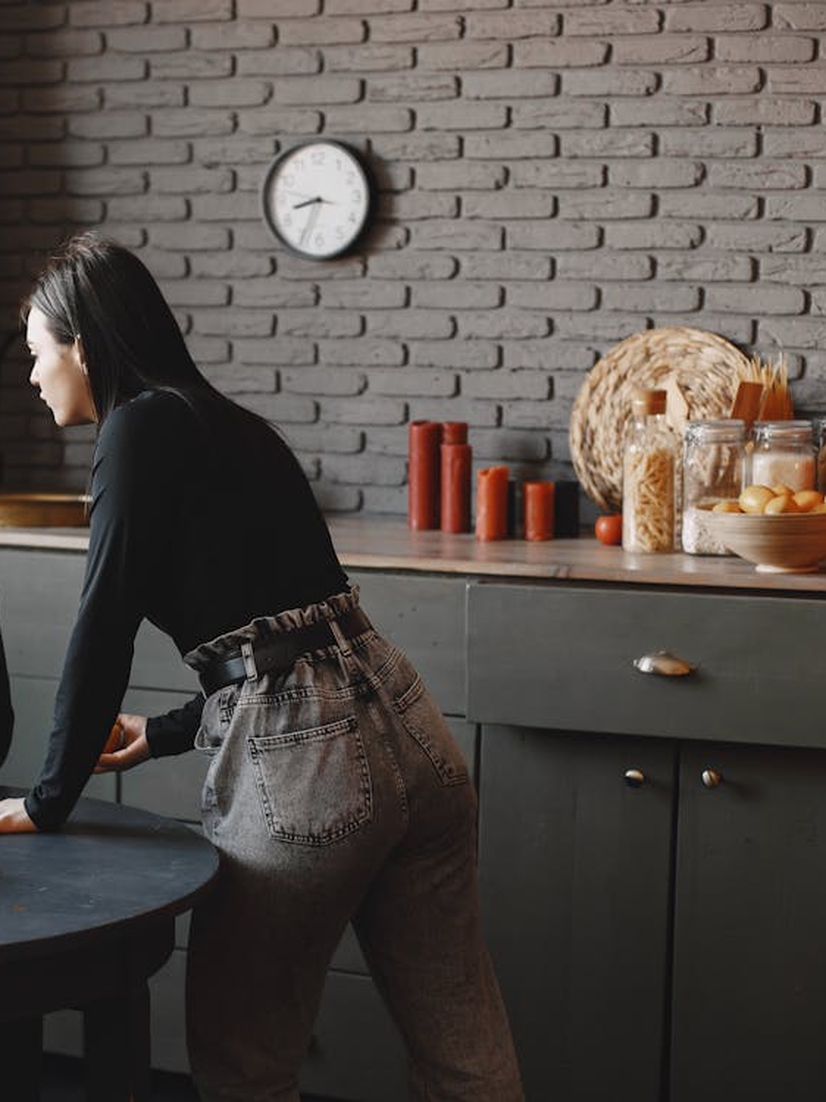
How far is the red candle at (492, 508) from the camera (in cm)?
357.2
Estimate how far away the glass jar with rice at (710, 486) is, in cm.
324.4
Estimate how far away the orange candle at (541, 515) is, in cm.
353.7
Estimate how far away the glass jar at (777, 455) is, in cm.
323.6
